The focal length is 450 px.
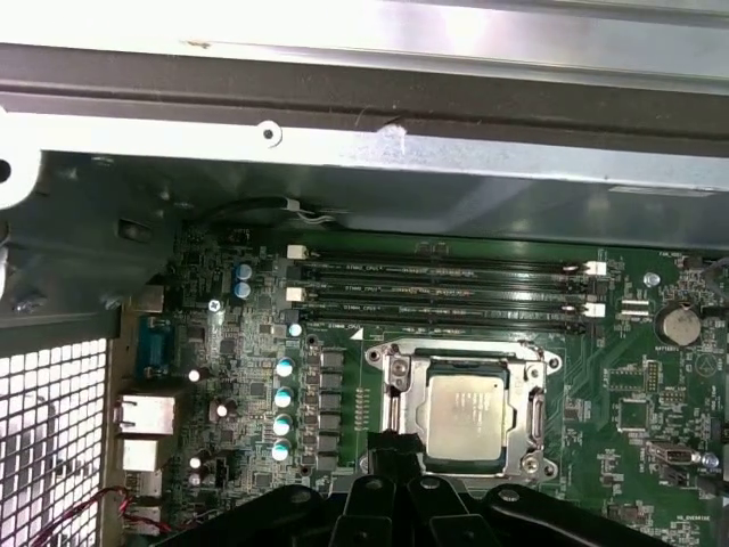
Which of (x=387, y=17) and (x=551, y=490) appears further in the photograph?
(x=387, y=17)

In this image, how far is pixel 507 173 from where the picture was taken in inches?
3.35

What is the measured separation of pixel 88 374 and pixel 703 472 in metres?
0.303

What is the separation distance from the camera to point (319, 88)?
0.082 meters

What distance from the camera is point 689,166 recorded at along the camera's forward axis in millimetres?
86

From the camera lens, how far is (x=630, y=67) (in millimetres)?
266

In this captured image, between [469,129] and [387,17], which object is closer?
[469,129]

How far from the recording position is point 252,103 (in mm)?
82

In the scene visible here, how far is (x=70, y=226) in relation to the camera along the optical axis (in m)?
0.116

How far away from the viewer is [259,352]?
229 millimetres

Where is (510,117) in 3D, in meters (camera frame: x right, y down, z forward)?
(0.027, -0.030, 0.084)

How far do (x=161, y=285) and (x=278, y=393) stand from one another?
2.95 inches

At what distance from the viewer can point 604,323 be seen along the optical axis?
0.778 ft

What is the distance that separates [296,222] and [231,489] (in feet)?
0.453

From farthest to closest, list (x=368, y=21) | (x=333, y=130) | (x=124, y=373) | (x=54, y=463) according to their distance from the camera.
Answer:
1. (x=368, y=21)
2. (x=124, y=373)
3. (x=54, y=463)
4. (x=333, y=130)

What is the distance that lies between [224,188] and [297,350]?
0.100 meters

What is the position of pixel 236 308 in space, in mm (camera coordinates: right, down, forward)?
(-65, 14, 229)

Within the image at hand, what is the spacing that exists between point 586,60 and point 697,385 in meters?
0.195

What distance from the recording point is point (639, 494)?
23.5cm

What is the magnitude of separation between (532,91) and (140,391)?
7.74 inches

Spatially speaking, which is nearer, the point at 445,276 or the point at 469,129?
the point at 469,129

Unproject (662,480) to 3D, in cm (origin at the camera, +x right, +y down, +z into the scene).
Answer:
(15.8, 10.6, 23.6)

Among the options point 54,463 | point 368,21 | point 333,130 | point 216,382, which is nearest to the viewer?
point 333,130
